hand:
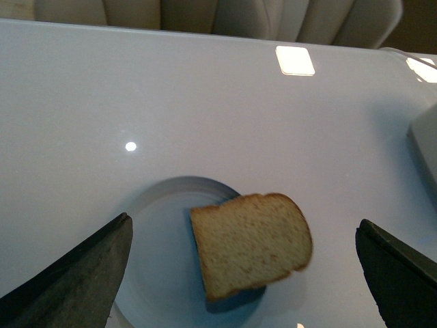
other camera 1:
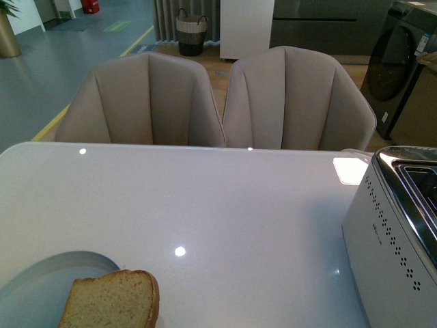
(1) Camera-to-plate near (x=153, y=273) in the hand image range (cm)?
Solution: 32.3 cm
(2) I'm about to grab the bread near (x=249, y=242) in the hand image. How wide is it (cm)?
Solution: 13.7 cm
